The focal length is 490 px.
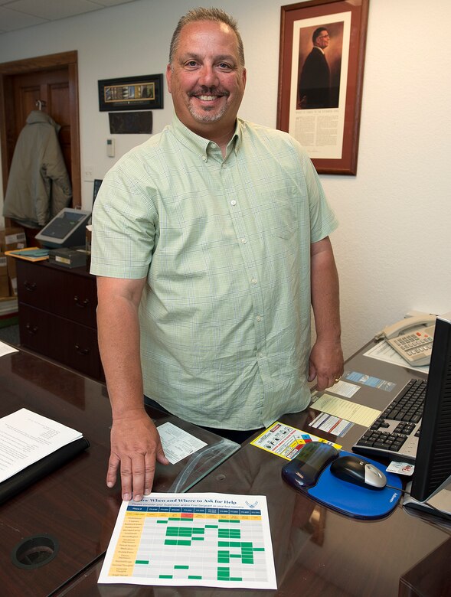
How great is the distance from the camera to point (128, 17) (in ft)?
10.7

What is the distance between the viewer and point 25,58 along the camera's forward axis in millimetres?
4090

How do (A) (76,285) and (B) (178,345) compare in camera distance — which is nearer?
(B) (178,345)

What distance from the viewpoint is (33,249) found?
136 inches

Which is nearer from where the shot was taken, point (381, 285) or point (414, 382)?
point (414, 382)

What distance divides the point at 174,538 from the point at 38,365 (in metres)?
0.90

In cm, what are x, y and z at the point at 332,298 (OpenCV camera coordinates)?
(33, 0, 151)

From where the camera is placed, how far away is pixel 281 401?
132 cm

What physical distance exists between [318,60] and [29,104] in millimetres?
3092

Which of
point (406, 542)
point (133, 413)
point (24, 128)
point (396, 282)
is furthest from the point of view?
point (24, 128)

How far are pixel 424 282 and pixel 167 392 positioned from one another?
1500 millimetres

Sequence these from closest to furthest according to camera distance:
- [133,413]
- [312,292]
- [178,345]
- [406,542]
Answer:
1. [406,542]
2. [133,413]
3. [178,345]
4. [312,292]

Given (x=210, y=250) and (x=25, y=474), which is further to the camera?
(x=210, y=250)

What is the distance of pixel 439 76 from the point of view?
6.88ft

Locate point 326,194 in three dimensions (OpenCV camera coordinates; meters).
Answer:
(0.53, -0.54, 2.55)

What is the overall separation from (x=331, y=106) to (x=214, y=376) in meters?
1.72

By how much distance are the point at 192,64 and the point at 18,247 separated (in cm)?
372

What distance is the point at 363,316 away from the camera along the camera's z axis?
100 inches

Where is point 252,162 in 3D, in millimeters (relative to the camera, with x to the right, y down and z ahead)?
(75, -379, 1361)

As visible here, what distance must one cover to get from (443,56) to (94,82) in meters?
2.49

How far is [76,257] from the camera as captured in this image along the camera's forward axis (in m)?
3.07

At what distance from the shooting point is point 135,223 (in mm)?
1189

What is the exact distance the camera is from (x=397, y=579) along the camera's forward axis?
0.78 meters
